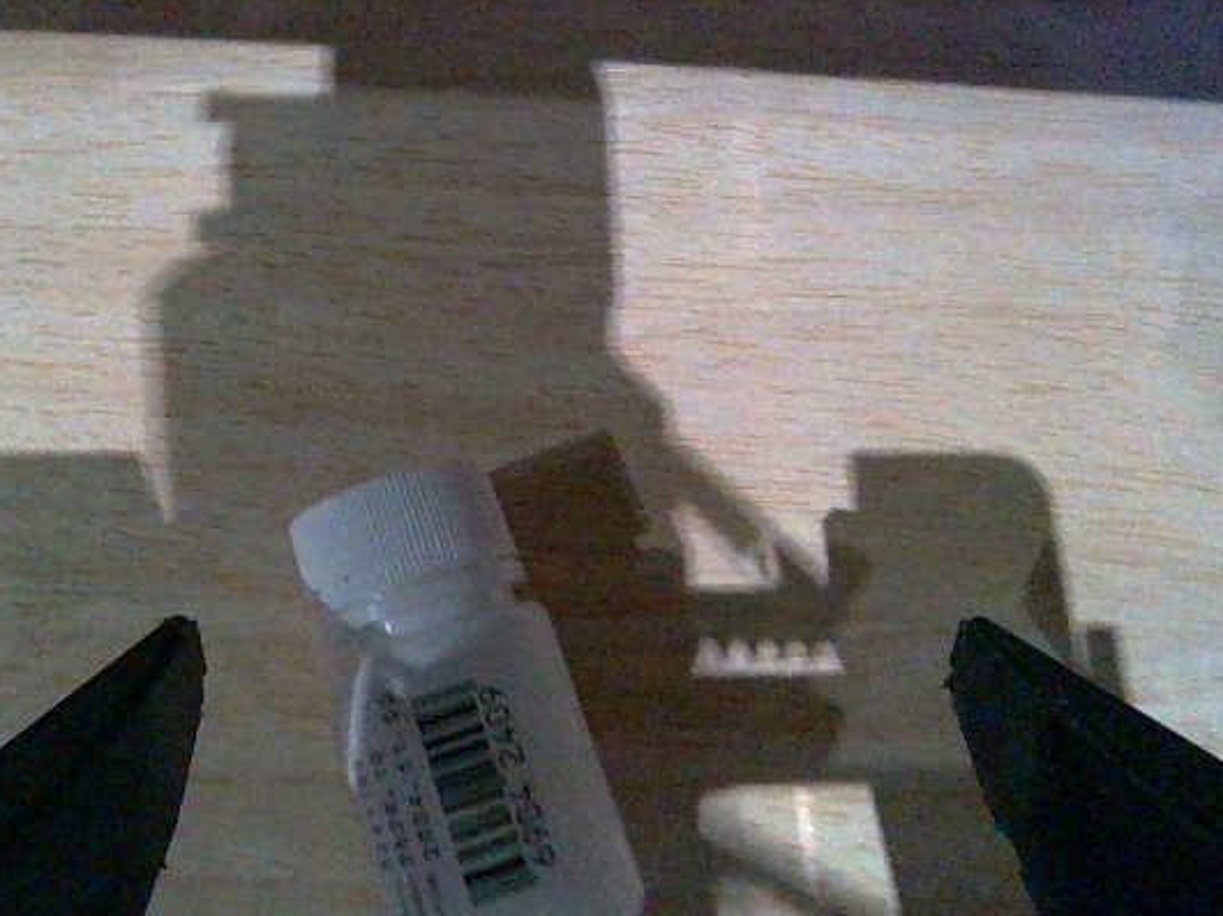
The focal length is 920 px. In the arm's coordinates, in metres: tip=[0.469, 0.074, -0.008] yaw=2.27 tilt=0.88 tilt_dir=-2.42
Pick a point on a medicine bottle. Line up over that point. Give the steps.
Medicine bottle: at (462, 760)
Where the gripper would land: (566, 657)
Error right in the image ≈ -0.011 m
Error up in the image ≈ -0.012 m
Image right, in the arm's axes = (cos(yaw), sin(yaw)) = (cos(2.27), sin(2.27)) = (-0.644, 0.765)
Image up, in the arm's axes = (-sin(yaw), cos(yaw)) = (-0.765, -0.644)
Move = error right × image right + error up × image up = -0.011 × (-0.644, 0.765) + (-0.012) × (-0.765, -0.644) = (0.016, -0.001) m
Goal = tip + move = (0.469, 0.074) + (0.016, -0.001) = (0.485, 0.073) m
Length of the move = √(0.016² + (-0.001)²) = 0.016 m
Already lined up (within 0.02 m)? 0.016 < 0.02, so yes
